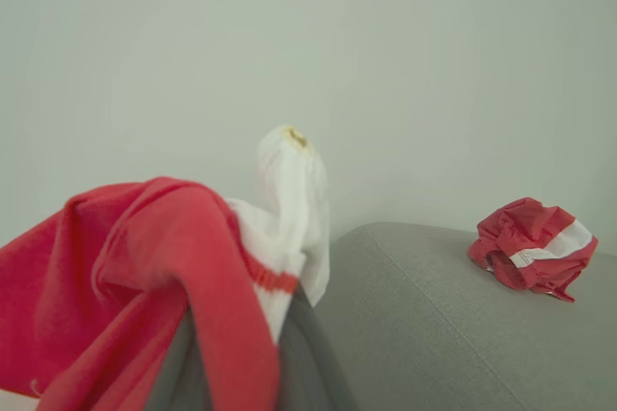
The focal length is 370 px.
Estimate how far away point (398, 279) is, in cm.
55.1
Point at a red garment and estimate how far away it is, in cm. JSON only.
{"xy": [532, 246], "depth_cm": 50.8}
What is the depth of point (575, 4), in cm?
59.1
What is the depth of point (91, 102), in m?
0.49
